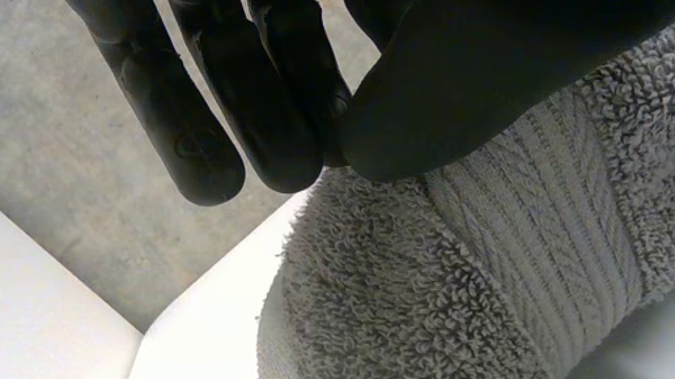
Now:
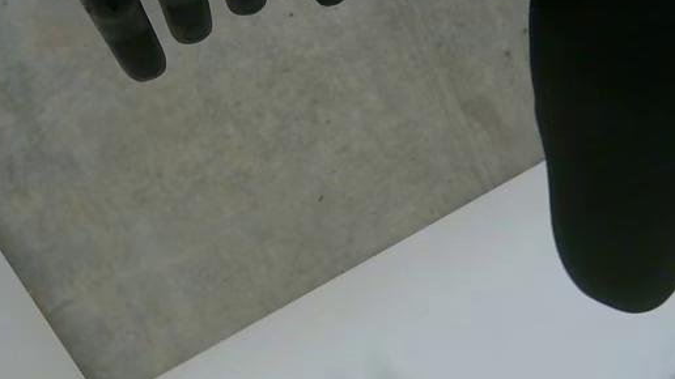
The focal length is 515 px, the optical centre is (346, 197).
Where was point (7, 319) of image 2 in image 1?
[19, 265]
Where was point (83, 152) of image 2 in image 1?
[45, 89]
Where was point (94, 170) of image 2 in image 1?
[63, 105]
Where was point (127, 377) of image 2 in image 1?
[152, 299]
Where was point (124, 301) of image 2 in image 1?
[130, 229]
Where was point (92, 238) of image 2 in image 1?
[80, 174]
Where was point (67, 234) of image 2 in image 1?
[54, 176]
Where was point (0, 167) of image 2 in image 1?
out of view
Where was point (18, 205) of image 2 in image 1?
out of view
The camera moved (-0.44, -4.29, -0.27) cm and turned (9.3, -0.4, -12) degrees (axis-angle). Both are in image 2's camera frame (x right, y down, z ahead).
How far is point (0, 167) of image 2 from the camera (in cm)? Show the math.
Same point in image 1: out of view, so can't triangulate
Depth: about 58.8 cm
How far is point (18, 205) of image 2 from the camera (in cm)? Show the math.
Same point in image 1: out of view, so can't triangulate
Depth: about 59.5 cm
